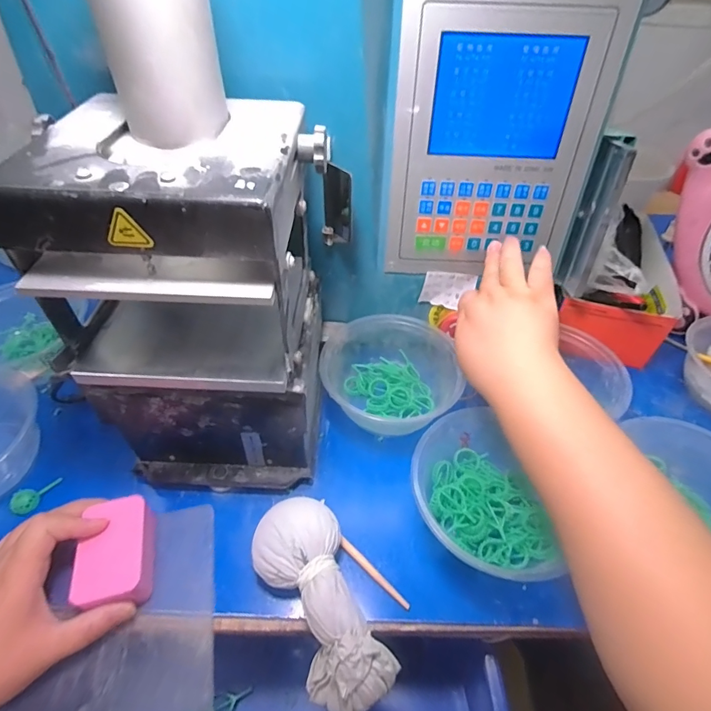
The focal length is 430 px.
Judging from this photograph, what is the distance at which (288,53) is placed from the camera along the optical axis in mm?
296

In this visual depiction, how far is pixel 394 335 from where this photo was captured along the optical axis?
1.532 feet

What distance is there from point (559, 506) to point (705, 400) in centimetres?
31.3

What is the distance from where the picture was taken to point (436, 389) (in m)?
0.444

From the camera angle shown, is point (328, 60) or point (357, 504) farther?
point (357, 504)

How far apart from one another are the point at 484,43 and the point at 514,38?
0.070 feet

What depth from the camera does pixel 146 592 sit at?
0.309 metres

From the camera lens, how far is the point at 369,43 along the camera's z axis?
0.294 meters

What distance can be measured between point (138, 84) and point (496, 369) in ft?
0.880

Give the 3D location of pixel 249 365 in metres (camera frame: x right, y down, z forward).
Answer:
(-0.070, 0.006, 0.286)

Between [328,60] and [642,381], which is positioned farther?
[642,381]

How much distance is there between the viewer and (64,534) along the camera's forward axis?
0.300 m

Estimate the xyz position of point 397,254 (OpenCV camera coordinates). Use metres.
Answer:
(0.040, -0.096, 0.410)

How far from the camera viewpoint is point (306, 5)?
278 millimetres

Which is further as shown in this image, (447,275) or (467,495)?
(447,275)

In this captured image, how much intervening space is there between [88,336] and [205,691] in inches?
9.71

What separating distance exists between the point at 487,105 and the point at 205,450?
1.177 feet

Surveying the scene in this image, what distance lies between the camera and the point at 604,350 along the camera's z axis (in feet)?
1.398

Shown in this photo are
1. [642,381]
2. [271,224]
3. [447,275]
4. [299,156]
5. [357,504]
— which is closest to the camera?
[271,224]

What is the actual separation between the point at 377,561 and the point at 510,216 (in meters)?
0.314

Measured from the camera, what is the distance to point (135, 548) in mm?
309

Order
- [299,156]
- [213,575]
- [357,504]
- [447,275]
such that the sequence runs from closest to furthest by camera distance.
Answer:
[299,156] → [213,575] → [357,504] → [447,275]

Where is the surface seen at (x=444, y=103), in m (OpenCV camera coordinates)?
(0.069, -0.196, 0.335)
